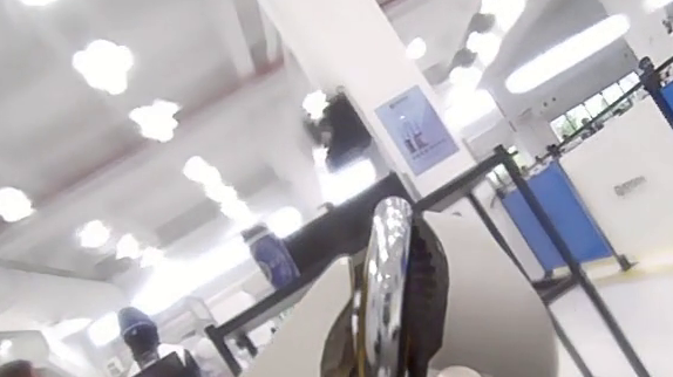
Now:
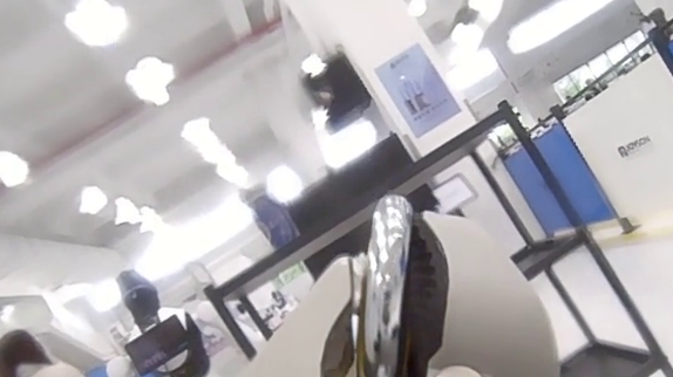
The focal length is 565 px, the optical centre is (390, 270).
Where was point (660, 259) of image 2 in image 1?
[657, 297]
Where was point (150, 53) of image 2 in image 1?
[155, 92]
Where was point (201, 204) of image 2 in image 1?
[202, 240]
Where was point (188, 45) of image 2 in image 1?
[192, 84]
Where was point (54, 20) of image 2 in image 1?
[62, 61]
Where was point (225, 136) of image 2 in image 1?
[227, 173]
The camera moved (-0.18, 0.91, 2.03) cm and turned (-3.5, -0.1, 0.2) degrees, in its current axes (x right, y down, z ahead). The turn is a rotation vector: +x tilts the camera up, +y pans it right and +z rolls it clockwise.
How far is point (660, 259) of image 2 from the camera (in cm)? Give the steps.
Match in image 1: (657, 297)
Lens distortion: small
Without the rotation = (657, 297) rotated by (3.5, 0.1, -0.2) degrees = (658, 262)
Parallax in y = 262 − 259 = 3 px, too small to triangulate
Estimated depth ≈ 347.6 cm
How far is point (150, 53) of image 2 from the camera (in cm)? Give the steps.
Match in image 1: (155, 92)
Lens distortion: small
Without the rotation = (155, 92) rotated by (3.5, 0.1, -0.2) degrees = (150, 54)
Parallax in y = 54 − 53 = 1 px, too small to triangulate
Estimated depth ≈ 520.0 cm
